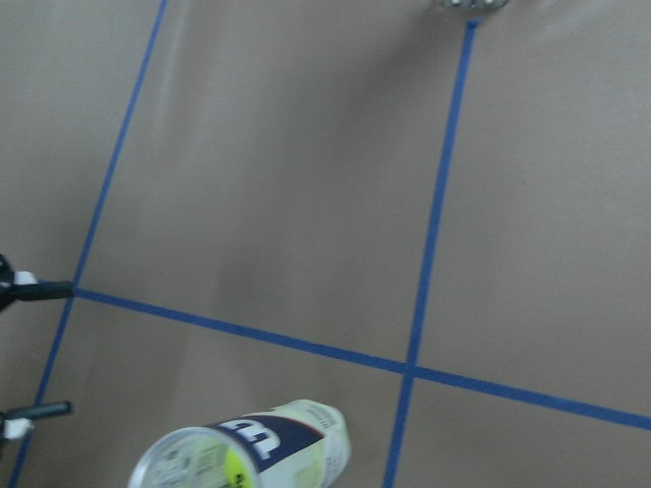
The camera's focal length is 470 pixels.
Q: Say the depth of the spot at (302, 210). In cm, please.
A: Close to 49.4 cm.
Q: Can you measure the spot at (64, 244) to the spot at (459, 291), in cm?
A: 46.9 cm
Q: Tell me if the spot at (64, 244) is nearer to the camera than 100 cm. Return a boolean.
A: True
Q: Where along the depth axis is the spot at (159, 340), counting from the camera, in cm?
A: 50.9 cm or so.
Q: Tell me the distance from the camera to the spot at (251, 214). In cm, please.
A: Maybe 51.1 cm.
Q: What is the distance between the camera and the spot at (459, 291), in cm?
A: Roughly 43.1 cm from the viewpoint.
Q: Give me the range from the camera to the spot at (372, 77). In cm, please.
A: Depth: 50.7 cm.
